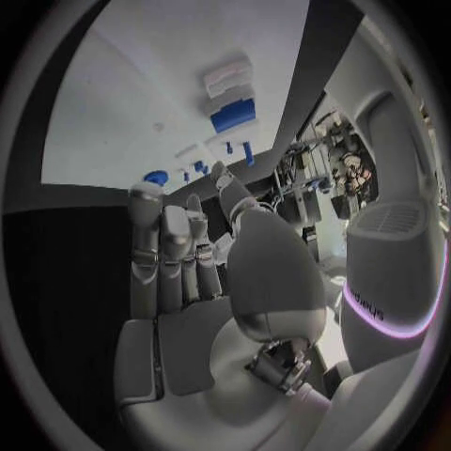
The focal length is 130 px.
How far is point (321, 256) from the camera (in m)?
2.999
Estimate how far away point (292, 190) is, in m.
1.297
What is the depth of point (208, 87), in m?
0.115
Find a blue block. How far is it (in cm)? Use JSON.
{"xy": [240, 112], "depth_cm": 15.1}
